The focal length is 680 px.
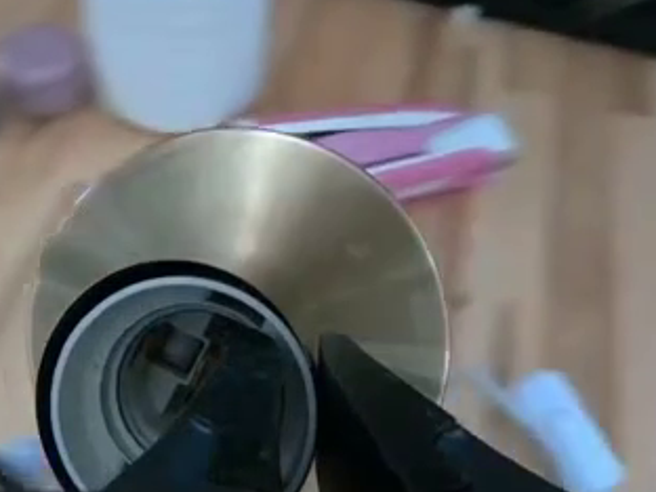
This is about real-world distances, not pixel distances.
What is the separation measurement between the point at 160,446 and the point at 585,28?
2.036 ft

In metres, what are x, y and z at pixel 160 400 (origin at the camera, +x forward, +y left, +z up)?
(0.111, 0.028, -0.026)

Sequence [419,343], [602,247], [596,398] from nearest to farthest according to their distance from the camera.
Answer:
[419,343] → [596,398] → [602,247]

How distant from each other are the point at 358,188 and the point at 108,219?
1.83 inches

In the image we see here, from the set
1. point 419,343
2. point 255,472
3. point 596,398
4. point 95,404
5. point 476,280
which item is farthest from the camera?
point 476,280

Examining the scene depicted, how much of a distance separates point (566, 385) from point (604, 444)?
0.117 feet

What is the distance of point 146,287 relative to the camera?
9.8 centimetres

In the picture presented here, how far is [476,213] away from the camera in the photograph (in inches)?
18.74

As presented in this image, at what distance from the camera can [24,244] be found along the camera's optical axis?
1.288ft

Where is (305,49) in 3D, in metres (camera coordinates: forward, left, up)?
(0.552, 0.020, 0.158)

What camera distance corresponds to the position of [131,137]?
0.46 meters

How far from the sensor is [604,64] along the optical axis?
606 millimetres

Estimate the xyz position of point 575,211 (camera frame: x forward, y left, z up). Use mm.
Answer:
(495, -164, 23)

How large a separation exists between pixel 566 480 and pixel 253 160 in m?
0.31

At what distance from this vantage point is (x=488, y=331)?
42.2cm

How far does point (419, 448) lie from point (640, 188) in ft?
1.64

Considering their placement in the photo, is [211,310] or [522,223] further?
[522,223]

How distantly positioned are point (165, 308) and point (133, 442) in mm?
23

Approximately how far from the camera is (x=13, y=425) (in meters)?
0.33

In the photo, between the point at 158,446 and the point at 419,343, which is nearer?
the point at 158,446

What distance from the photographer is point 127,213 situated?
121mm

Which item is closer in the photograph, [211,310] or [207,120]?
[211,310]

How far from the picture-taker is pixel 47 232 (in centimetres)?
40.1
